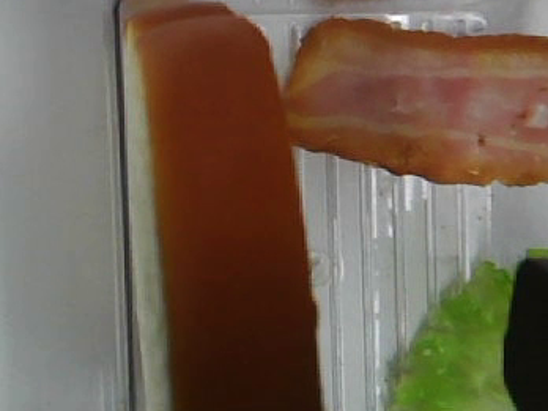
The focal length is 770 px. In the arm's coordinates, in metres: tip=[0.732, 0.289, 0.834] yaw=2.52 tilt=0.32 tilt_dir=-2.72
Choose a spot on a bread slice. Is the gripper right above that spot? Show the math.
Bread slice: pixel (221, 266)
Going straight down, the gripper lands at: (197, 318)
Offset right in the image ≈ -0.002 m
Offset up in the image ≈ 0.017 m
Image right, in the arm's axes = (cos(yaw), sin(yaw)) = (cos(2.52), sin(2.52)) = (-0.813, 0.582)
Image up, in the arm's axes = (-sin(yaw), cos(yaw)) = (-0.582, -0.813)
Move = offset right × image right + offset up × image up = -0.002 × (-0.813, 0.582) + 0.017 × (-0.582, -0.813) = (-0.008, -0.015) m
New position = tip + move = (0.732, 0.289) + (-0.008, -0.015) = (0.724, 0.274) m
Length of the move = √((-0.008)² + (-0.015)²) = 0.017 m
Lined up (within 0.02 m)? 0.017 < 0.02, so yes
